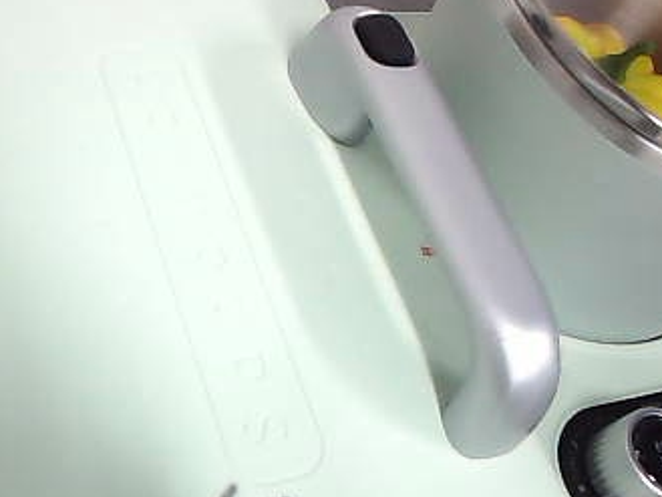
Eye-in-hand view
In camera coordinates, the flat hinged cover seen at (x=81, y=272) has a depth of 24 cm.
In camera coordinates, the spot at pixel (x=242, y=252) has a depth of 26 cm.
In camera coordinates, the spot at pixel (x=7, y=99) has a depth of 26 cm.
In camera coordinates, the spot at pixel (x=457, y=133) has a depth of 27 cm.
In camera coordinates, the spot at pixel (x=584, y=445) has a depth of 31 cm.
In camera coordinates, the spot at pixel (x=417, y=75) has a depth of 27 cm.
